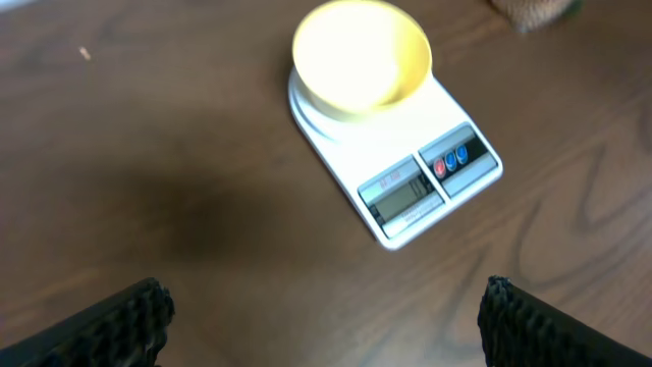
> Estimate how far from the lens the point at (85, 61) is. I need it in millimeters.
approx. 355 millimeters
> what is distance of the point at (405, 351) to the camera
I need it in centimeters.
approx. 27.2 centimeters
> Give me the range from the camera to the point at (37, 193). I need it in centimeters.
approx. 29.8 centimeters
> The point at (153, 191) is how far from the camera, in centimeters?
approx. 30.7 centimeters
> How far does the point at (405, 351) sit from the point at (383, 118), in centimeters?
approx. 20.4 centimeters
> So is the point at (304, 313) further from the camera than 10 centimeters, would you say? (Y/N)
Y
